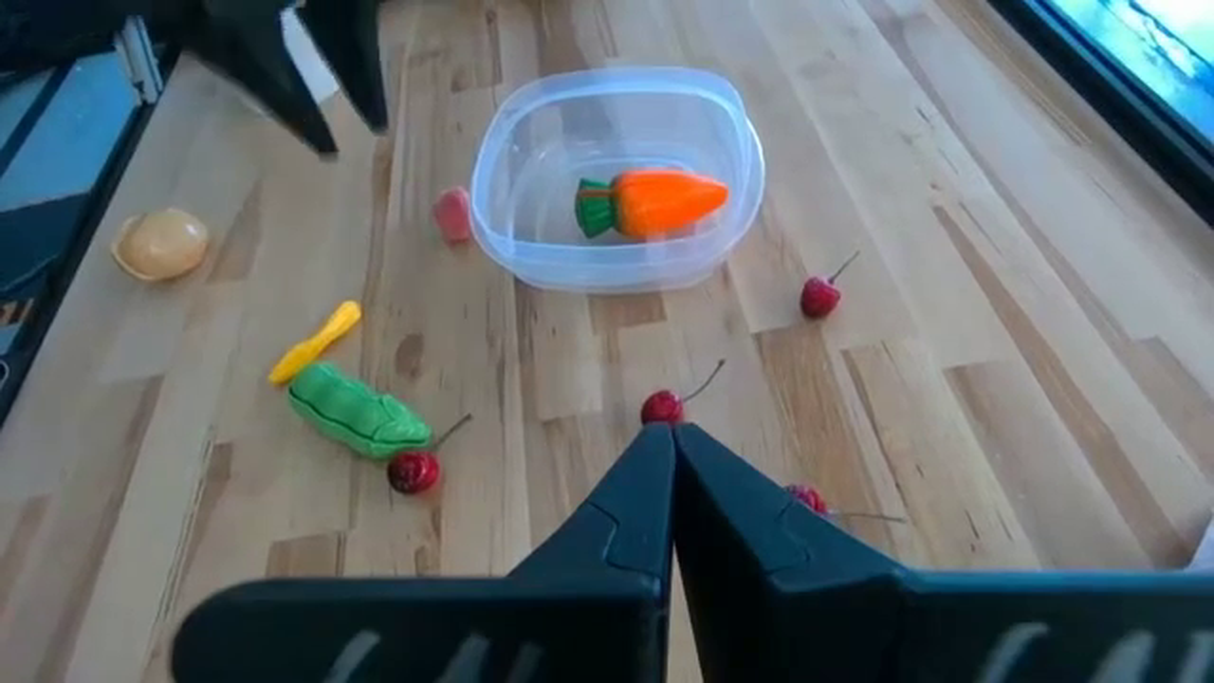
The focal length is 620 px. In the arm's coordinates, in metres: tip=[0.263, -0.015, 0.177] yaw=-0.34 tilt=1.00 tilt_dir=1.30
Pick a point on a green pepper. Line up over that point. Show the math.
Green pepper: pixel (361, 416)
Where the gripper would land: (690, 655)
Error right in the image ≈ -0.159 m
Error up in the image ≈ 0.108 m
Image right, in the arm's axes = (cos(yaw), sin(yaw)) = (cos(-0.34), sin(-0.34)) = (0.943, -0.333)
Image up, in the arm's axes = (-sin(yaw), cos(yaw)) = (0.333, 0.943)
Move = error right × image right + error up × image up = -0.159 × (0.943, -0.333) + 0.108 × (0.333, 0.943) = (-0.114, 0.155) m
New position = tip + move = (0.263, -0.015) + (-0.114, 0.155) = (0.149, 0.140) m
Length of the move = √((-0.114)² + 0.155²) = 0.192 m
Already lined up (within 0.02 m)? 0.192 ≥ 0.02, so no
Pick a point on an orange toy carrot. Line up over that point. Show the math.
Orange toy carrot: pixel (655, 200)
Where the gripper would land: (690, 655)
Error right in the image ≈ -0.003 m
Error up in the image ≈ 0.246 m
Image right, in the arm's axes = (cos(yaw), sin(yaw)) = (cos(-0.34), sin(-0.34)) = (0.943, -0.333)
Image up, in the arm's axes = (-sin(yaw), cos(yaw)) = (0.333, 0.943)
Move = error right × image right + error up × image up = -0.003 × (0.943, -0.333) + 0.246 × (0.333, 0.943) = (0.079, 0.233) m
New position = tip + move = (0.263, -0.015) + (0.079, 0.233) = (0.342, 0.218) m
Length of the move = √(0.079² + 0.233²) = 0.246 m
Already lined up (within 0.02 m)? 0.246 ≥ 0.02, so no
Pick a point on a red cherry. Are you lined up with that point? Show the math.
Red cherry: pixel (414, 463)
Where the gripper would land: (690, 655)
Error right in the image ≈ -0.133 m
Error up in the image ≈ 0.088 m
Image right, in the arm's axes = (cos(yaw), sin(yaw)) = (cos(-0.34), sin(-0.34)) = (0.943, -0.333)
Image up, in the arm's axes = (-sin(yaw), cos(yaw)) = (0.333, 0.943)
Move = error right × image right + error up × image up = -0.133 × (0.943, -0.333) + 0.088 × (0.333, 0.943) = (-0.096, 0.127) m
New position = tip + move = (0.263, -0.015) + (-0.096, 0.127) = (0.167, 0.112) m
Length of the move = √((-0.096)² + 0.127²) = 0.159 m
Lined up (within 0.02 m)? 0.159 ≥ 0.02, so no
